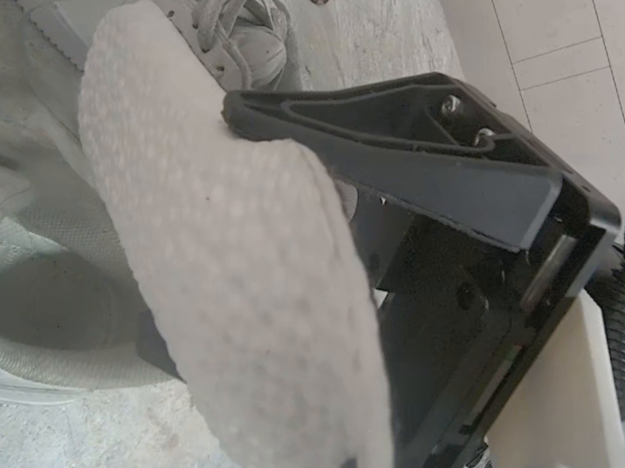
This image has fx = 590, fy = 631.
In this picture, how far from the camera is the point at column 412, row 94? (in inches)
6 in
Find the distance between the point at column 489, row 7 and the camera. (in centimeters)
74 cm
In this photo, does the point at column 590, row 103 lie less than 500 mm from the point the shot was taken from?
no
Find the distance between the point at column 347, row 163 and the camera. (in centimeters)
13 cm
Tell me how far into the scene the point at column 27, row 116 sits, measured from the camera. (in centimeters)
33 cm
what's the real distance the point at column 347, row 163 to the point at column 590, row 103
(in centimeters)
72 cm
